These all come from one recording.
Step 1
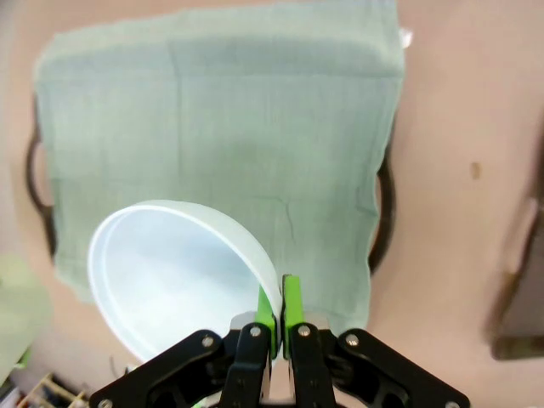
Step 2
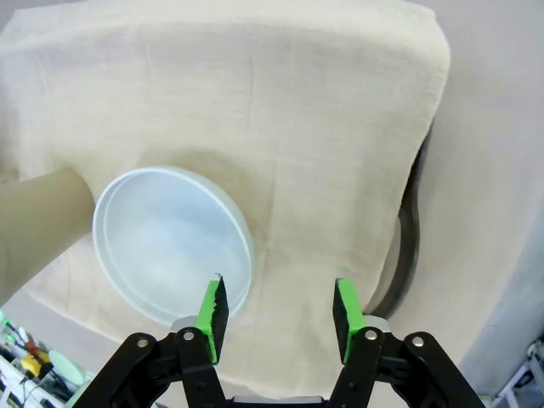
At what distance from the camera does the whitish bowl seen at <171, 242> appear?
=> Approximately 0.224 metres.
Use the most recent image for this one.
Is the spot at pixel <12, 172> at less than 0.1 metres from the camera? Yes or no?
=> No
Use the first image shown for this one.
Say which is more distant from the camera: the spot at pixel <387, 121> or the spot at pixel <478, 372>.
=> The spot at pixel <478, 372>.
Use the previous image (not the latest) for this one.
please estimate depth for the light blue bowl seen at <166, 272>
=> About 0.174 metres from the camera.
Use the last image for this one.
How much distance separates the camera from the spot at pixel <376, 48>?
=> Looks like 0.152 metres.
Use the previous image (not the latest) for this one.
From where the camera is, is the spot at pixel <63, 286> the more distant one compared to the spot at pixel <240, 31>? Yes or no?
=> Yes
